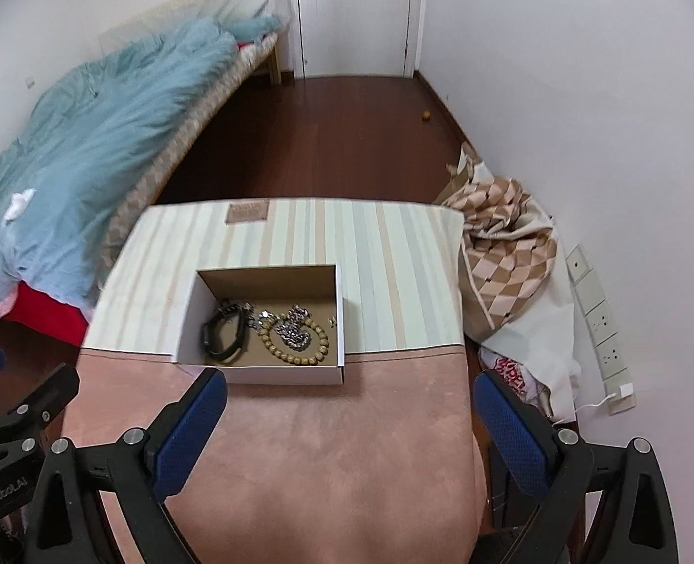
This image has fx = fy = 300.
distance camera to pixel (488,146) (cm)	108.6
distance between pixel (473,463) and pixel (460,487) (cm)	3.2
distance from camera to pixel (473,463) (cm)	27.7
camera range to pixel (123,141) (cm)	48.0
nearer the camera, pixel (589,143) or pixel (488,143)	pixel (589,143)
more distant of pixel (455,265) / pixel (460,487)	pixel (455,265)
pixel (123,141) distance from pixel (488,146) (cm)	126.3
